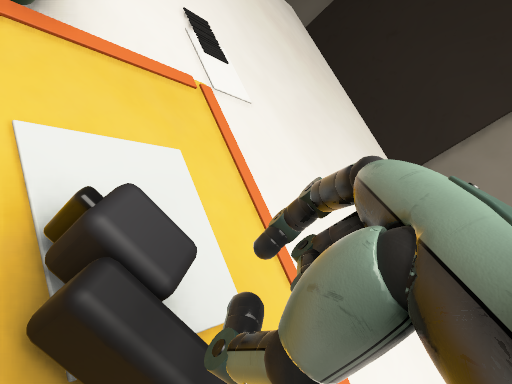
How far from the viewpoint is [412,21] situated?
6.054 ft

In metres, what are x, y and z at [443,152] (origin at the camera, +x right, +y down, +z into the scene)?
(0.942, -0.198, 1.799)

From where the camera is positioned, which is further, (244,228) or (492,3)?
(492,3)

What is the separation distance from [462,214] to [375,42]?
2.145 metres

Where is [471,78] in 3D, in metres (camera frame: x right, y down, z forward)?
(1.010, -0.532, 1.679)

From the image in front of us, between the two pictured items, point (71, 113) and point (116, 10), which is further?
point (116, 10)

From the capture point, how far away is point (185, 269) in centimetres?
17.7

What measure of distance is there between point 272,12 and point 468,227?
104.5 centimetres

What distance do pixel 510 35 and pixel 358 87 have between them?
0.702 meters

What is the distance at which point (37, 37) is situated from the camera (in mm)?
265

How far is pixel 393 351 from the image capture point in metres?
0.428

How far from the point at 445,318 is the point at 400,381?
0.414 m

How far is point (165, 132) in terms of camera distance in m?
0.317

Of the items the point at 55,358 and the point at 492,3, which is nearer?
the point at 55,358

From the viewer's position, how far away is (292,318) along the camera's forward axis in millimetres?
85

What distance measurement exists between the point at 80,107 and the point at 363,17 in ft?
6.880

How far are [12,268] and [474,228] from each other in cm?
19.0

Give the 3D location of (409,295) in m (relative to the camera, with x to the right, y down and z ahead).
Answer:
(0.029, 0.020, 0.068)

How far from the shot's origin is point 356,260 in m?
0.076

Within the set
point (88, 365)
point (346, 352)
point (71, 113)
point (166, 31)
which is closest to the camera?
point (346, 352)

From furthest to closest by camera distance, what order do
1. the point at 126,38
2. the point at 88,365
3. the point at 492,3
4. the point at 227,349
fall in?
1. the point at 492,3
2. the point at 126,38
3. the point at 88,365
4. the point at 227,349

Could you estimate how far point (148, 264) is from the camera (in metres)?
0.161

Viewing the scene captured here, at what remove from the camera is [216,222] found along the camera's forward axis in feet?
0.989
